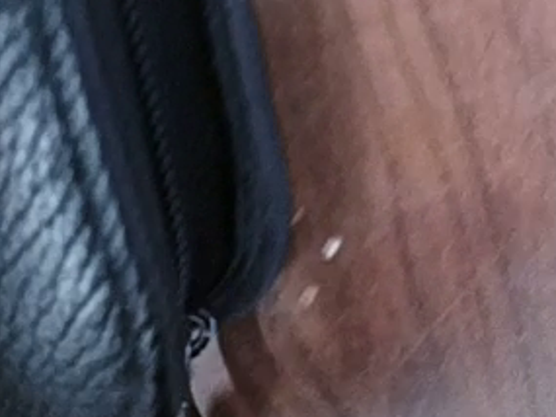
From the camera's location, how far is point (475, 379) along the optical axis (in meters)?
0.094

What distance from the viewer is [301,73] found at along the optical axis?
81mm

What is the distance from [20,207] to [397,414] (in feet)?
0.219

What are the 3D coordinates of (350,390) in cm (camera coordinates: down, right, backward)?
(2.7, 1.1, -9.6)

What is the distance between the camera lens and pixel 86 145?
0.174 feet

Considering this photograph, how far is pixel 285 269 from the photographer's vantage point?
0.296ft

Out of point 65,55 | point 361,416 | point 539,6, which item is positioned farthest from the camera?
point 361,416

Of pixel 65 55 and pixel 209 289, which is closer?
pixel 65 55

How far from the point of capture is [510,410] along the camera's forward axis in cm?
9.5

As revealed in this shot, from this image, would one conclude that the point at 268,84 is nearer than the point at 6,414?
No

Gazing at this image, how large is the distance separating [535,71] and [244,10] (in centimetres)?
3.7

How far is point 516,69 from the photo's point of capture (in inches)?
3.08

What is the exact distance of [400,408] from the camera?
9.6 cm

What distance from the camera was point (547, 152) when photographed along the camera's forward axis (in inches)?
3.21

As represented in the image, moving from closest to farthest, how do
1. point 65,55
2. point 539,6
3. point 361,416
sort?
point 65,55 → point 539,6 → point 361,416

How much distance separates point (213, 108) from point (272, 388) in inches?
1.74

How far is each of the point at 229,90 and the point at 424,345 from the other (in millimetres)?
45

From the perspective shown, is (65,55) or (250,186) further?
(250,186)

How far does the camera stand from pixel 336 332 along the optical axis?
9.3cm

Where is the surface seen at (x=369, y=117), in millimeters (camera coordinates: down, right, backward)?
(-11, 12, -82)

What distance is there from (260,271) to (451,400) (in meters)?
0.036

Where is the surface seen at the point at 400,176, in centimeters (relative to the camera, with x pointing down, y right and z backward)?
(-0.4, 1.6, -8.4)

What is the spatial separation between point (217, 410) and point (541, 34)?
0.233 ft
